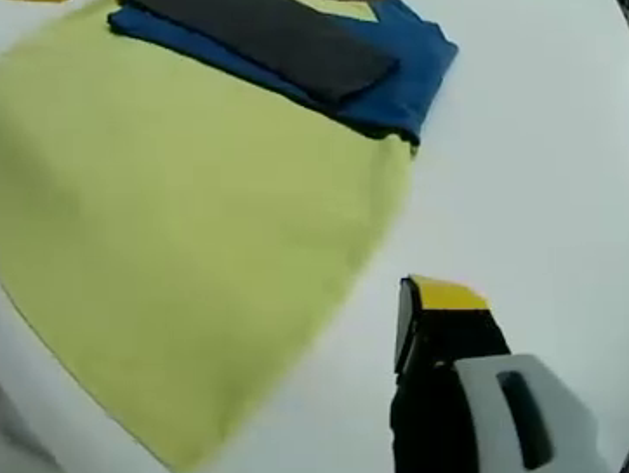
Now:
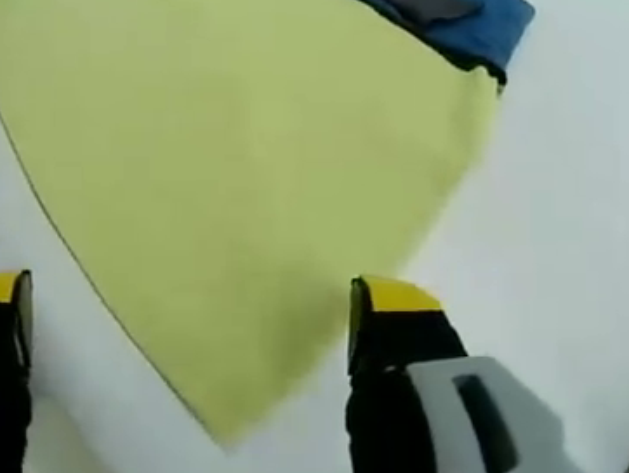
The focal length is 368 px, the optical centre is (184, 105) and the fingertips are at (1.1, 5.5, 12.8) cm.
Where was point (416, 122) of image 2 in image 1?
[326, 204]
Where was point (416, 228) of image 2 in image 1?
[330, 299]
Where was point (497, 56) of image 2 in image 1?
[411, 120]
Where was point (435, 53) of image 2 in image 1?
[347, 128]
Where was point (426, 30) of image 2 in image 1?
[337, 108]
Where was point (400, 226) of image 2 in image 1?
[315, 300]
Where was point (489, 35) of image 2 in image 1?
[403, 96]
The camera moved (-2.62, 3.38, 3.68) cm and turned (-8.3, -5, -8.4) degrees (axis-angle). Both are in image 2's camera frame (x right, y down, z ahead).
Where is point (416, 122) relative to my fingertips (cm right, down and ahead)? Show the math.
Same point in image 1: (326, 204)
Lens distortion: too large to triangulate
Depth ≈ 16.5 cm
Right of the camera ≈ 12.1 cm
Down from the camera ≈ 0.9 cm
From the fingertips = (right, down, depth) − fingertips = (12.1, 0.9, 16.5) − (1.1, 5.5, 12.8) = (11.0, -4.6, 3.7) cm
Between the fingers? no
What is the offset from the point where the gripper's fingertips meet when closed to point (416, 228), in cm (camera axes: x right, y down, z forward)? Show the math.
Same point in image 1: (330, 299)
Lens distortion: too large to triangulate
Depth ≈ 13.3 cm
Right of the camera ≈ 10.3 cm
Down from the camera ≈ 5.5 cm
From the fingertips = (right, down, depth) − fingertips = (10.3, 5.5, 13.3) − (1.1, 5.5, 12.8) = (9.2, 0.0, 0.5) cm
Between the fingers? no
